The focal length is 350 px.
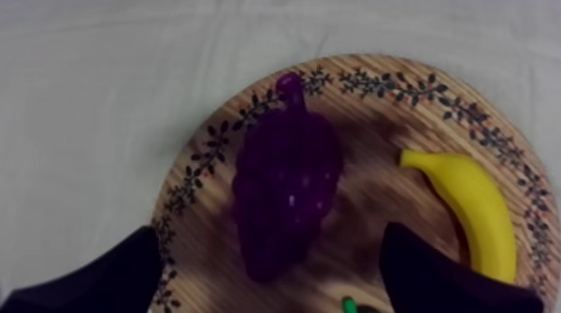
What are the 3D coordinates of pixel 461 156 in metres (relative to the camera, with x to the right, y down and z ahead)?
(0.116, 0.000, 0.204)

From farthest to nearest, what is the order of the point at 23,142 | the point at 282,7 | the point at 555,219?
the point at 23,142, the point at 282,7, the point at 555,219

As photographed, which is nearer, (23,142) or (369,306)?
(369,306)

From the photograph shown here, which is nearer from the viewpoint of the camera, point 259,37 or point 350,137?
point 350,137

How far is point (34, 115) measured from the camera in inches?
11.55

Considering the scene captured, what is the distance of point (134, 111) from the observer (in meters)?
0.27

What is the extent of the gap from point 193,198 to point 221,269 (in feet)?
0.17

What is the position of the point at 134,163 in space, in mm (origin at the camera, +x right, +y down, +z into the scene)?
(-117, 6, 264)

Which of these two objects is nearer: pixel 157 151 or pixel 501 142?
pixel 501 142

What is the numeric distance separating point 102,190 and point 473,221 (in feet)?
0.91

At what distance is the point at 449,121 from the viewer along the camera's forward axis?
220 millimetres

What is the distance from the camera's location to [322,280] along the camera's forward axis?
8.90 inches

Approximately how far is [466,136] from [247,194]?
0.15m

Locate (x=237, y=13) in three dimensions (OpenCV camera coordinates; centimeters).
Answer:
(-3.5, -11.6, 26.8)

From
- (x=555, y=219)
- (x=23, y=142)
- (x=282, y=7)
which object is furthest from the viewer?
(x=23, y=142)

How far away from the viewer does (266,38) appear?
0.855 ft

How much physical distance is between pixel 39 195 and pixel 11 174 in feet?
0.18

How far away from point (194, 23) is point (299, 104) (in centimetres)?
13.5

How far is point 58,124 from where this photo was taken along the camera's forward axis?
285 mm

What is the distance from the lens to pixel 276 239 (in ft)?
0.64

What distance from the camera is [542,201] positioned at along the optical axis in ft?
0.65

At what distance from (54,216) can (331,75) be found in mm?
271

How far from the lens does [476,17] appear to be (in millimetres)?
235
